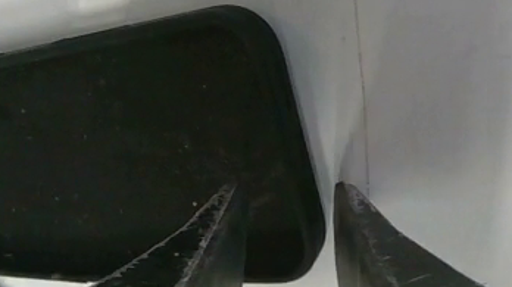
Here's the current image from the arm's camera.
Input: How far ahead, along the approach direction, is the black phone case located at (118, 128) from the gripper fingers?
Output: around 2.8 centimeters
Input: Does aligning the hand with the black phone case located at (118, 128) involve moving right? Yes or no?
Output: no
